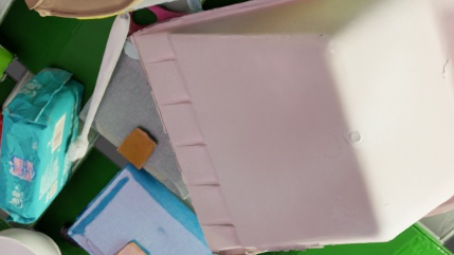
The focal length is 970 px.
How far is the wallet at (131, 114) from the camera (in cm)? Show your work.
Edge pixels: (127, 41), (184, 201)
Actual size across the line of sight ≈ 15.6 cm
Size in the image = √((184 - 127)² + (201 - 41)²) = 170 px
Depth = focal length · actual size / size in the image = 970 · 15.6 / 170 = 89.0 cm
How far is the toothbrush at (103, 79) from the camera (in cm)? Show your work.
Edge pixels: (126, 12), (72, 164)
Actual size across the line of sight ≈ 14.6 cm
Size in the image = √((126 - 72)² + (164 - 12)²) = 161 px
Depth = focal length · actual size / size in the image = 970 · 14.6 / 161 = 88.0 cm
